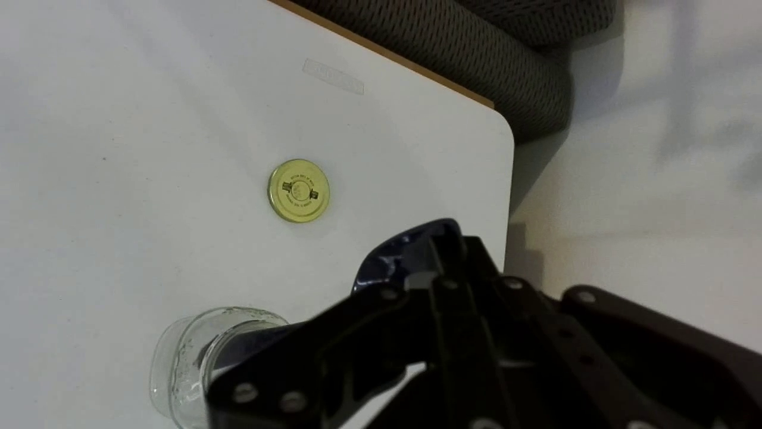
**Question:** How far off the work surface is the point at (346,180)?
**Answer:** It's 0.00 m up.

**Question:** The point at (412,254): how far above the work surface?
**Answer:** It's 0.30 m up.

